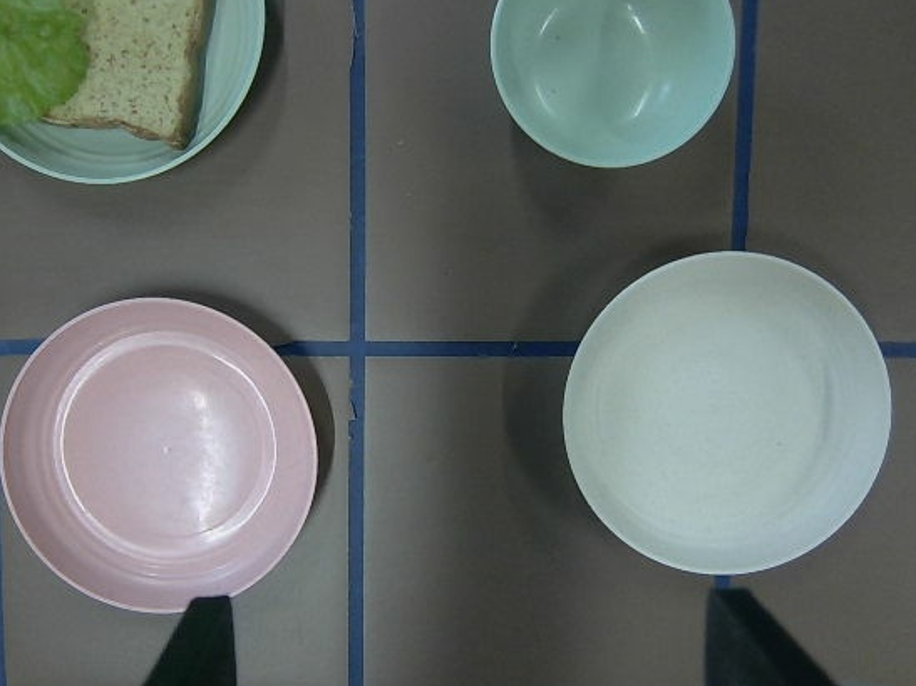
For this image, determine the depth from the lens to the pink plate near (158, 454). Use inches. Around 20 in
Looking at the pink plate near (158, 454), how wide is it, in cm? Around 21 cm
